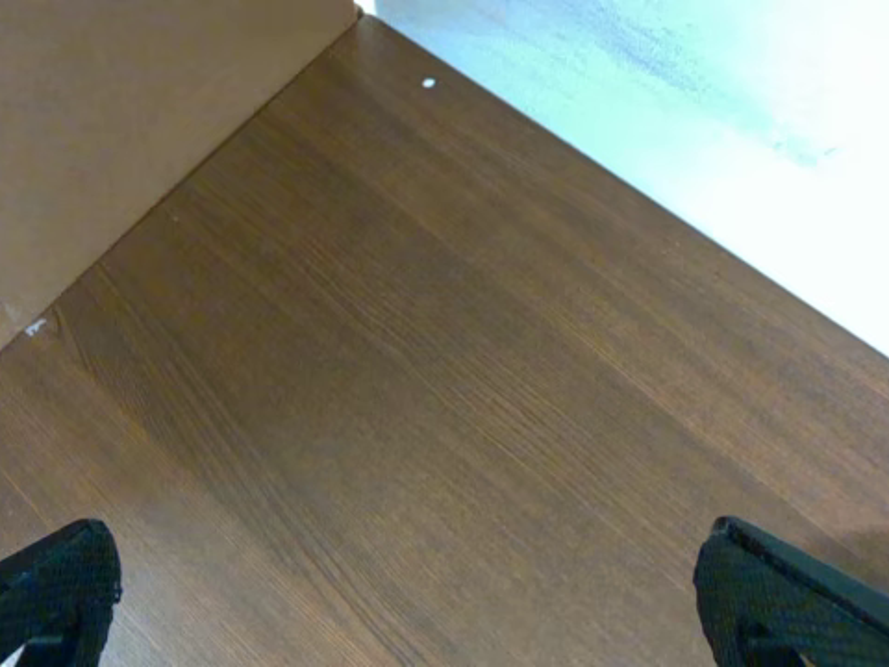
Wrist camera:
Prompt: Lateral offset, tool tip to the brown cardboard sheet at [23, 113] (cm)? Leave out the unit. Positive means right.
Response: -26.1

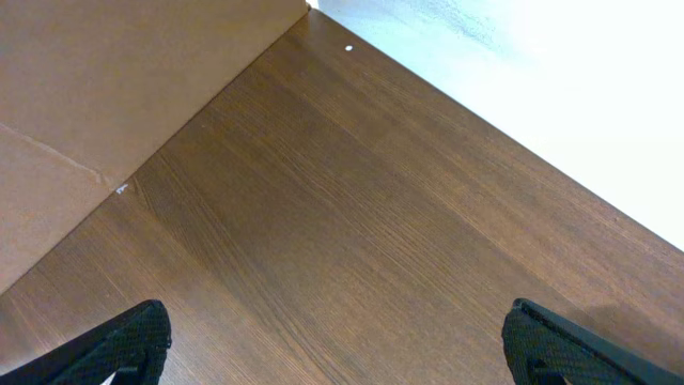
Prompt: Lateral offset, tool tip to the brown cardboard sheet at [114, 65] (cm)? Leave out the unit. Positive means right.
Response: -26.1

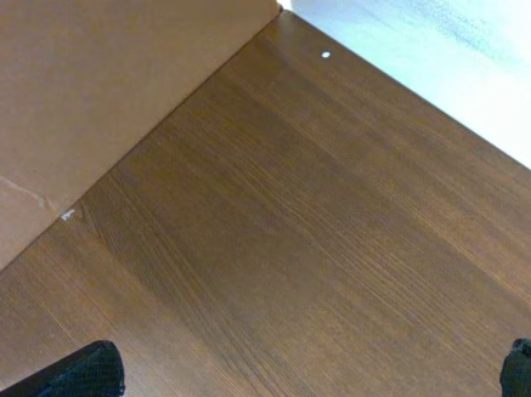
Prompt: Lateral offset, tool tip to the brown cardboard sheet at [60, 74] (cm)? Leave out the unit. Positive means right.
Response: -26.1

